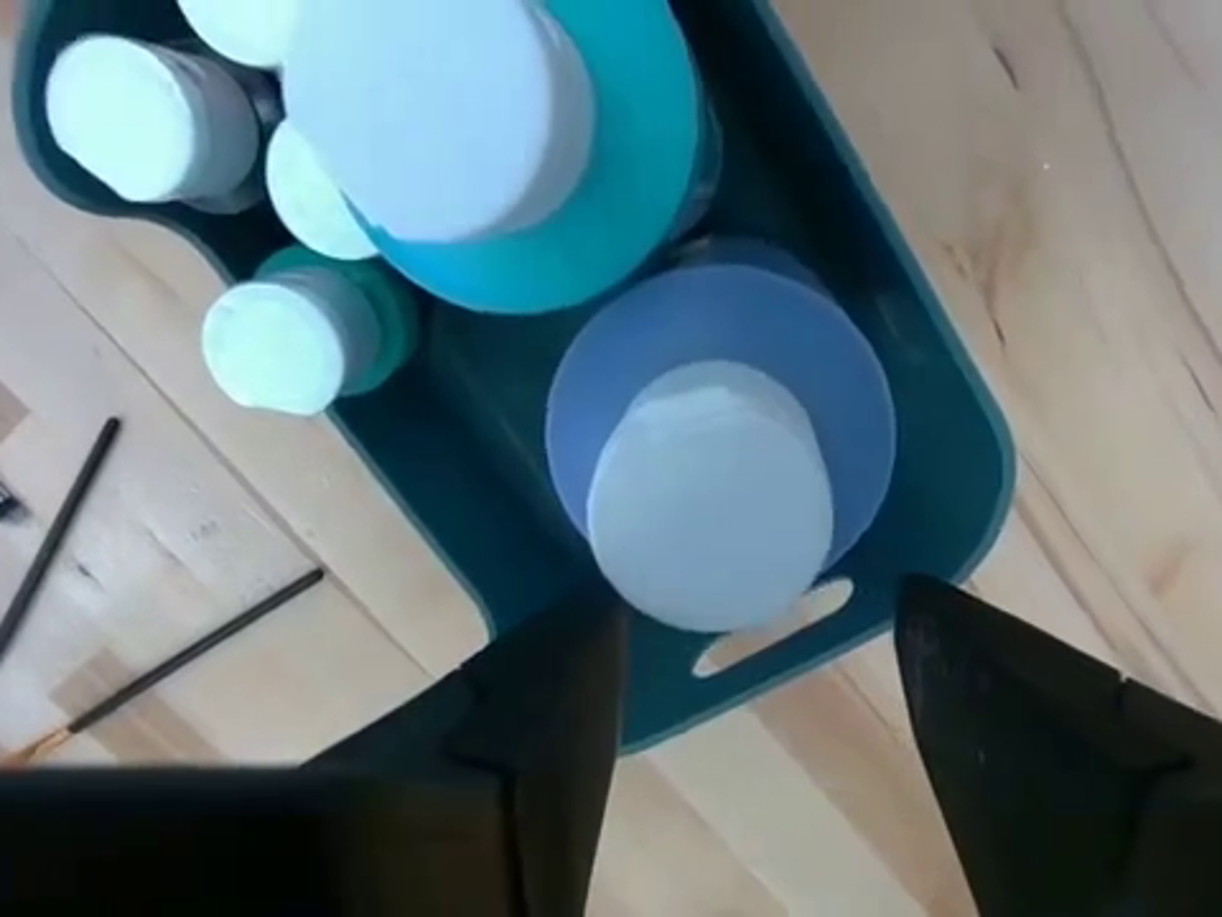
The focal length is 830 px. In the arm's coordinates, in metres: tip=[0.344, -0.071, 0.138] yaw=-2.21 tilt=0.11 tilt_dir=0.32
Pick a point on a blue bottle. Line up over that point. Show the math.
Blue bottle: at (714, 485)
Spot straight below the gripper: (772, 380)
Offset right in the image ~ -0.006 m
Offset up in the image ~ 0.022 m (measured in the arm's xy plane; from this camera angle, the point appears below the landing spot)
Image right, in the arm's axes = (cos(yaw), sin(yaw)) = (cos(-2.21), sin(-2.21)) = (-0.597, -0.803)
Image up, in the arm's axes = (-sin(yaw), cos(yaw)) = (0.803, -0.597)
Move = offset right * image right + offset up * image up = -0.006 * (-0.597, -0.803) + 0.022 * (0.803, -0.597) = (0.021, -0.008) m
Goal = tip + move = (0.344, -0.071) + (0.021, -0.008) = (0.365, -0.079) m
Distance to move = sqrt(0.021**2 + (-0.008)**2) = 0.022 m
Lined up to begin with (within 0.02 m)? 0.022 >= 0.02, so no
